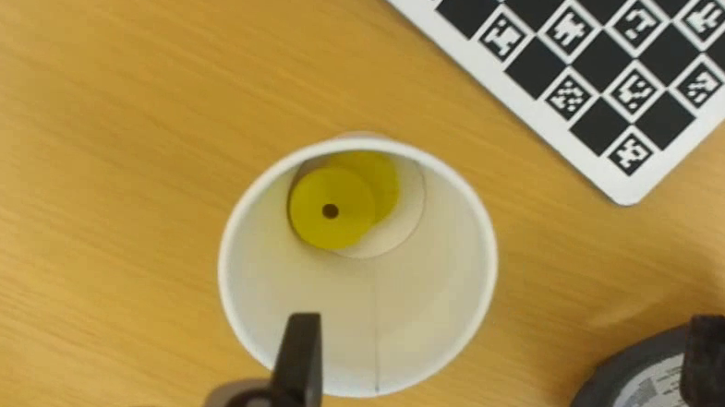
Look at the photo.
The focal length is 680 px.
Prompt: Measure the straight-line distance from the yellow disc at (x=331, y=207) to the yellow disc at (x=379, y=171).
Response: 2.8 centimeters

